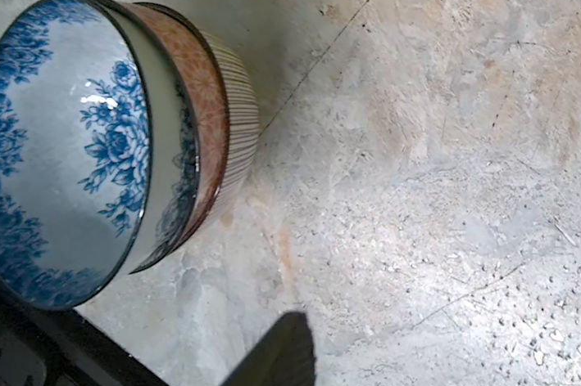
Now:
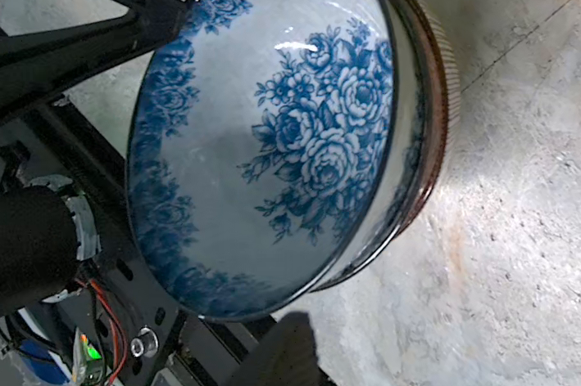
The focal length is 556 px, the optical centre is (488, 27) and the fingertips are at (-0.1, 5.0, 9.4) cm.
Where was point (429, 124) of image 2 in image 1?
[200, 124]
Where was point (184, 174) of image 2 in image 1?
[28, 201]
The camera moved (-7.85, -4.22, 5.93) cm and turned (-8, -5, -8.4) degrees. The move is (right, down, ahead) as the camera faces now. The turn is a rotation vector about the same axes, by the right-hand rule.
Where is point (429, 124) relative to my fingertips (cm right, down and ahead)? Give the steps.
In image 1: (200, 124)
Lens distortion: small
Corrected for the turn = (200, 124) rotated by (8, 5, 8.4) degrees = (256, 6)
Shift in x = 256 - 429 = -173 px
Pixels from centre = 256 - 488 = -232 px
Depth = (focal length * move right - pixels from centre * move ahead) / shift = (556 * (-7.85) - (-232) * 5.93) / (-173) = (-4364.6 - (-1375.76)) / (-173) = -2988.84 / (-173) = 17.3 cm
Right of the camera: about -1.8 cm
Down from the camera: about 2.8 cm
From the fingertips = (right, down, depth) - fingertips = (-1.8, 2.8, 17.3) - (-0.1, 5.0, 9.4) = (-1.7, -2.2, 7.9) cm
Between the fingers? no
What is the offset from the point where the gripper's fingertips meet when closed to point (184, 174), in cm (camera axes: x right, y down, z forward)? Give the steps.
In image 1: (28, 201)
Lens distortion: small
Corrected for the turn = (28, 201) rotated by (8, 5, 8.4) degrees = (101, 52)
Shift in y = 52 - 174 = -122 px
Pixels from centre = 52 - 27 = 25 px
Depth = (focal length * move down - pixels from centre * move ahead) / shift = (556 * (-4.22) - 25 * 5.93) / (-122) = (-2346.32 - 148.25) / (-122) = -2494.57 / (-122) = 20.4 cm
Right of the camera: about -11.2 cm
Down from the camera: about 5.1 cm
From the fingertips = (right, down, depth) - fingertips = (-11.2, 5.1, 20.4) - (-0.1, 5.0, 9.4) = (-11.1, 0.1, 11.0) cm
Between the fingers? no
